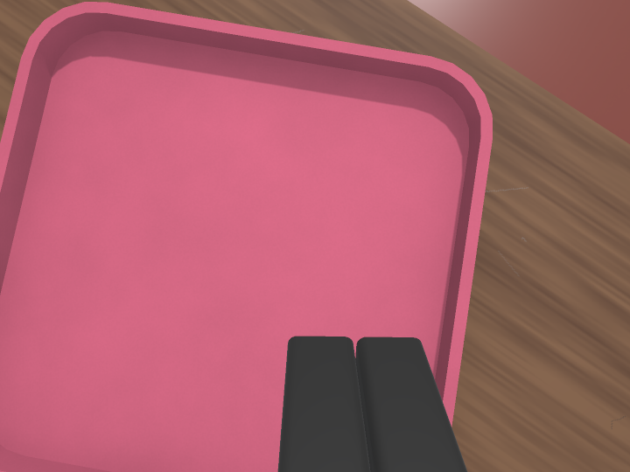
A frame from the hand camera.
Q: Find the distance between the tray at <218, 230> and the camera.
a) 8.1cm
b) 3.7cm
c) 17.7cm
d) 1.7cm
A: c) 17.7cm
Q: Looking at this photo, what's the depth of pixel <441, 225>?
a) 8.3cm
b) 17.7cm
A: b) 17.7cm
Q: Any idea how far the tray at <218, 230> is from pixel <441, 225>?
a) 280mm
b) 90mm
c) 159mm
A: b) 90mm
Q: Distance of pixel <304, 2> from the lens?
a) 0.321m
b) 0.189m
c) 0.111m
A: b) 0.189m
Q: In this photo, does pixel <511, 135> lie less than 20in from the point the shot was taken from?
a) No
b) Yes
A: b) Yes
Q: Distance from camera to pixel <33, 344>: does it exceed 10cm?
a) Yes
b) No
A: a) Yes
